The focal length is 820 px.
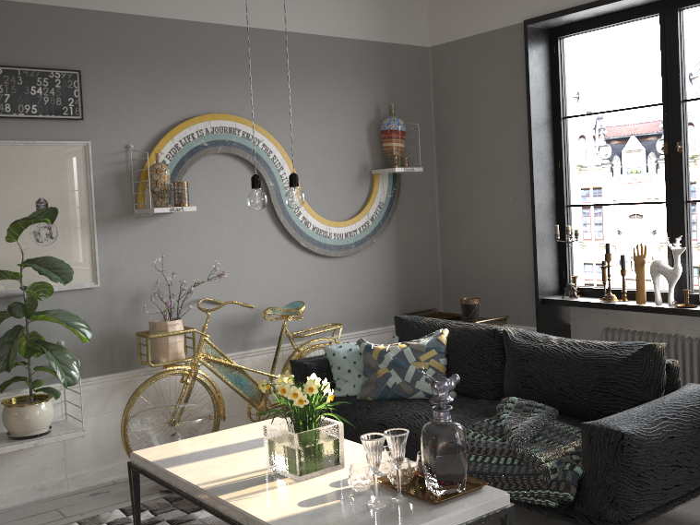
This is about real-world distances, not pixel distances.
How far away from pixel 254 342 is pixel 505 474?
7.41 ft

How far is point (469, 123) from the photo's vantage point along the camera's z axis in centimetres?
577

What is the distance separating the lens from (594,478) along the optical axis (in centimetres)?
311

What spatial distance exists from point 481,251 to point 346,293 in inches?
40.1

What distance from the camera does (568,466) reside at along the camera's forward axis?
3.21m

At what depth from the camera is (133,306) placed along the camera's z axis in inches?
186

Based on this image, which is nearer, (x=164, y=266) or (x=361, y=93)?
(x=164, y=266)

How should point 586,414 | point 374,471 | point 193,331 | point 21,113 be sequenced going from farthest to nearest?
1. point 193,331
2. point 21,113
3. point 586,414
4. point 374,471

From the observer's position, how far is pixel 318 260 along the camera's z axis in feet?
18.0

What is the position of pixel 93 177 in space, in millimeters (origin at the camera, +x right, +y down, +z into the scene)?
(-1418, -472, 4574)

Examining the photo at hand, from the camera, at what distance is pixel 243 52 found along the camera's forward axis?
16.8 feet

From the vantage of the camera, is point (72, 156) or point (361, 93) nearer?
point (72, 156)

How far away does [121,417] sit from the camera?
4.71 meters

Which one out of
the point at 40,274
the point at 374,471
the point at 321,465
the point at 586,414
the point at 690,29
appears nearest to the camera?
the point at 374,471

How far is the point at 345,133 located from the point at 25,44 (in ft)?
6.92

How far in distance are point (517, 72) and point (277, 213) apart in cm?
186

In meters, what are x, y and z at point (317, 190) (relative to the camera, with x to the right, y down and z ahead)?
(-0.21, -0.48, 5.47)

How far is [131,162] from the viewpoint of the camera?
468 cm

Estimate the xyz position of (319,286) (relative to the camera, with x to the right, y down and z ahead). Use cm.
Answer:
(-20, 16, 550)

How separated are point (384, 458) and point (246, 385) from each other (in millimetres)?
2171

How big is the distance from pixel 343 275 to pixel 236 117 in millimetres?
1309

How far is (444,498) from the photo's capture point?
104 inches

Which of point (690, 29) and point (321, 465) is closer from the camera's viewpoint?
point (321, 465)
